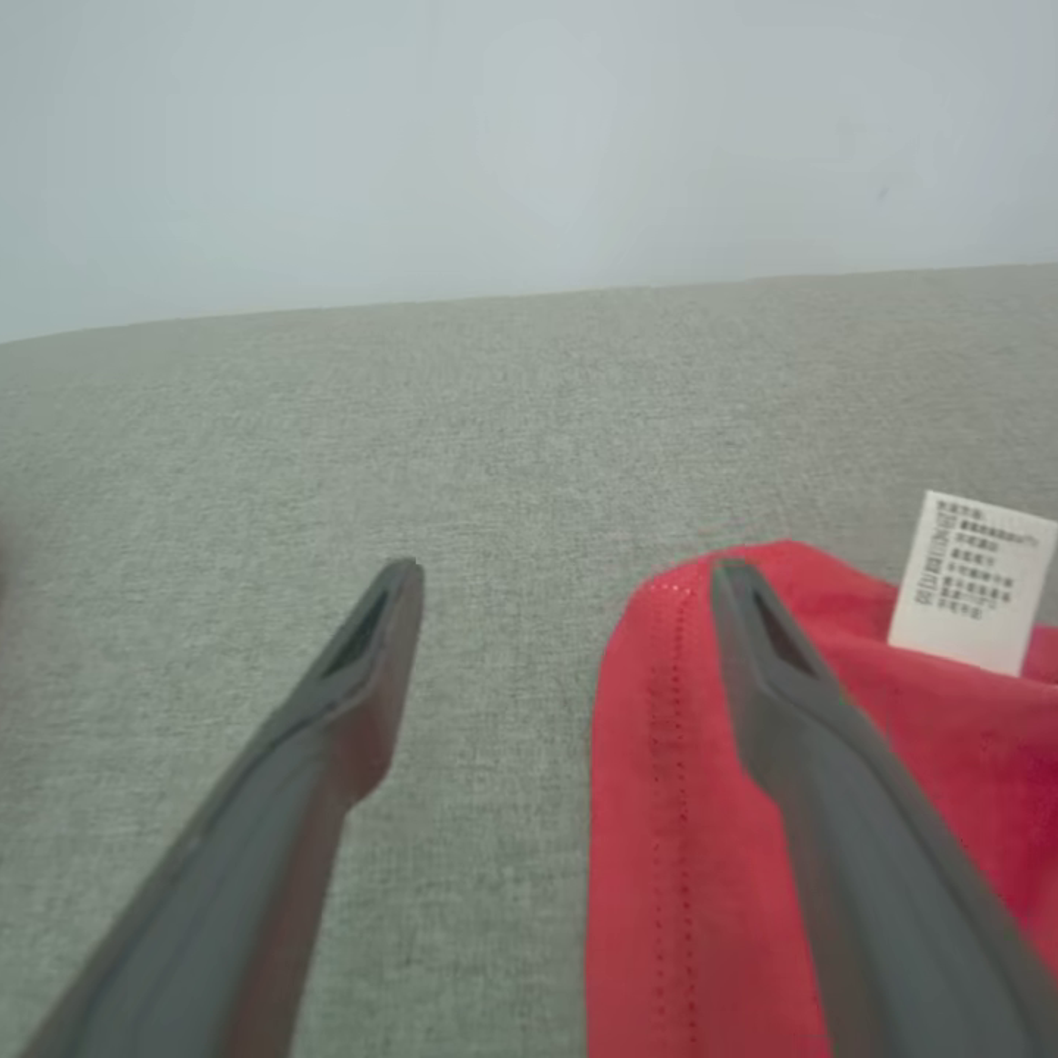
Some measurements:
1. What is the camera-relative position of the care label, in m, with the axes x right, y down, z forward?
(0.083, -0.003, 0.135)
